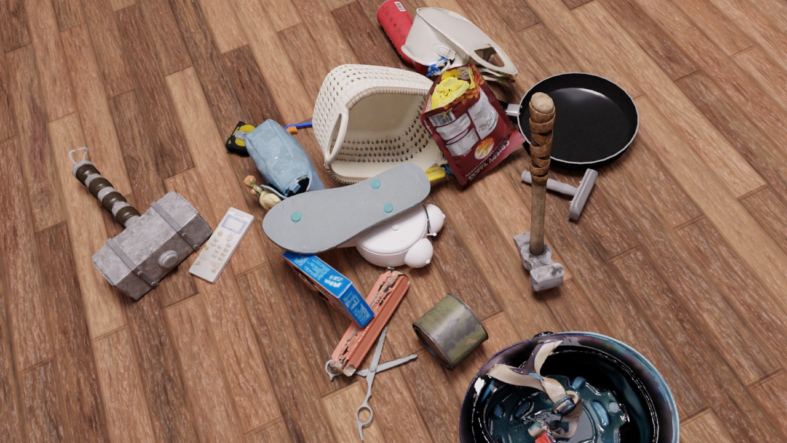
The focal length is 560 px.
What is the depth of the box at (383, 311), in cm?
87.0
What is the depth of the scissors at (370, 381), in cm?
84.9
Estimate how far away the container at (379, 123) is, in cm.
93.7
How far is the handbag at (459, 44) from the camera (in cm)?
100.5
